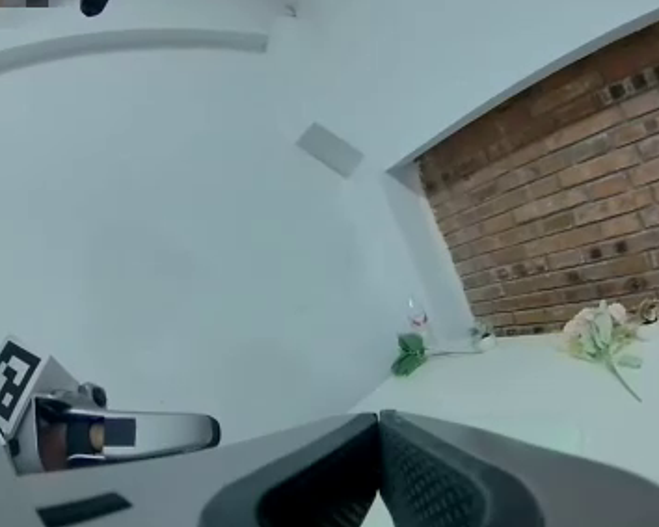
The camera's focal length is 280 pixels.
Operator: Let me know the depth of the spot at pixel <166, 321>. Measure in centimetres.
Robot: It's about 68.9 centimetres away.
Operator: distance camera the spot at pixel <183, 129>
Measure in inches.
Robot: 32.9 inches.
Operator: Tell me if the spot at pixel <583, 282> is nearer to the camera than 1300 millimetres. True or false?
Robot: True
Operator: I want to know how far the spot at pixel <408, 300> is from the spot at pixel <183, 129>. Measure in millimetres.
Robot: approx 929 millimetres
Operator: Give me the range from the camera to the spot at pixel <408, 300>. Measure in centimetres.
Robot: Maybe 92.6 centimetres.
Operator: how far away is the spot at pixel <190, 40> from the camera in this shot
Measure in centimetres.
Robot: Its depth is about 88.3 centimetres.
